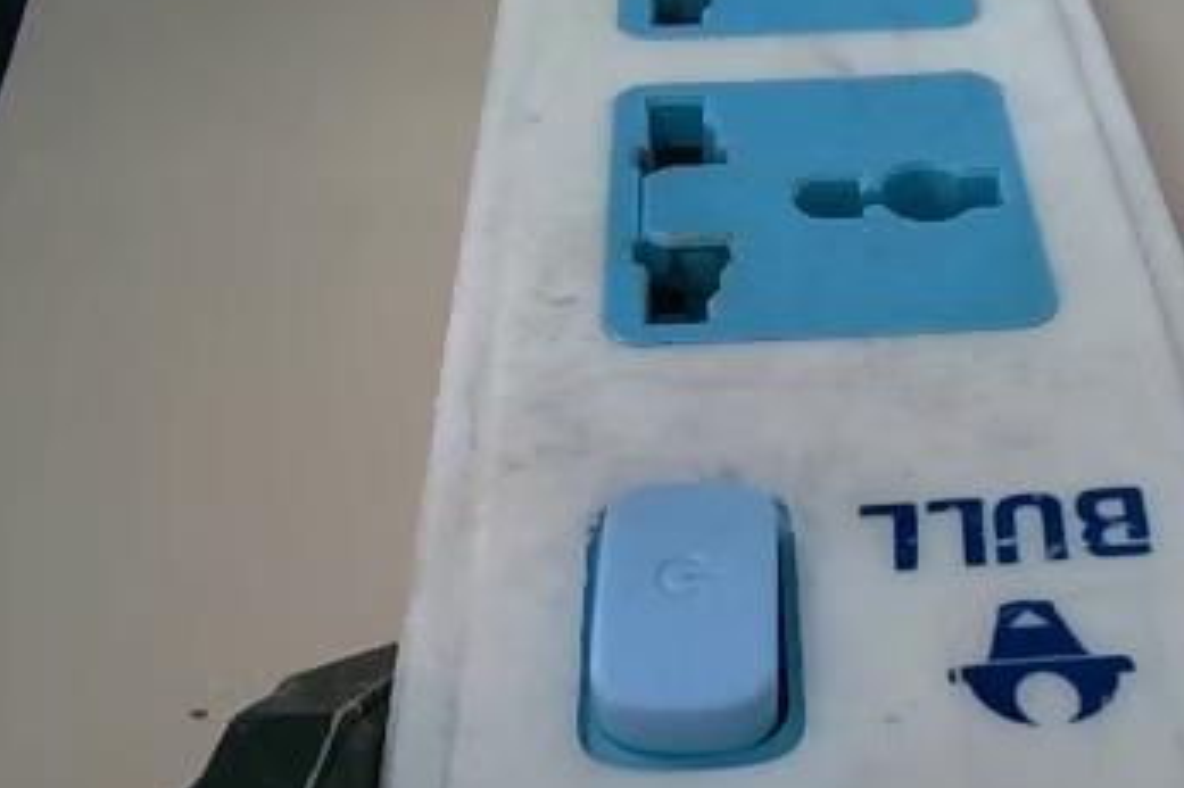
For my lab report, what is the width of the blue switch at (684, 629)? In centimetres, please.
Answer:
1.1
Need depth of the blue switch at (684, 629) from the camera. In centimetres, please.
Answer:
7.6
